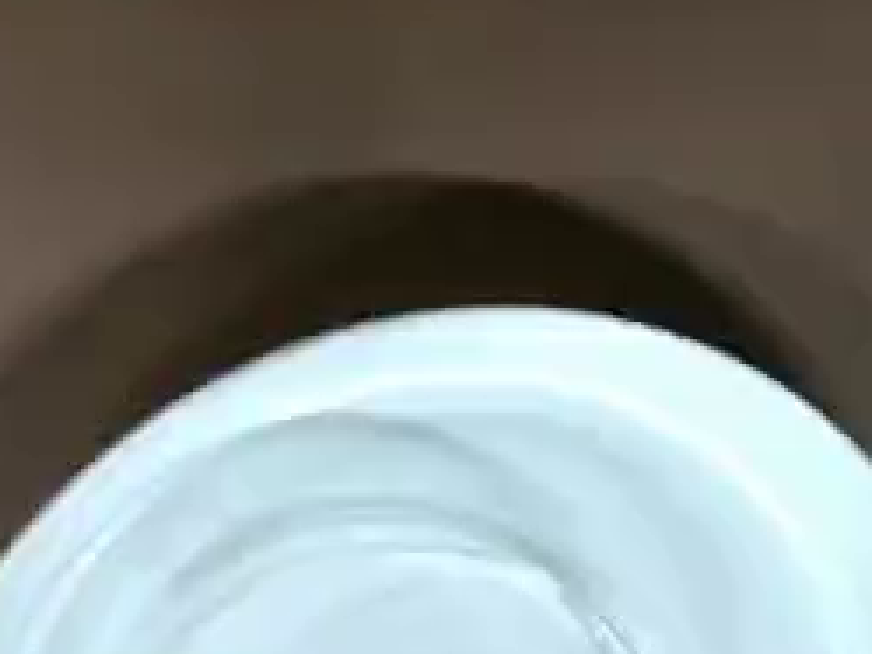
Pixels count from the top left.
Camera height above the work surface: 0.21m
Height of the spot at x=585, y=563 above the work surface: 0.00m
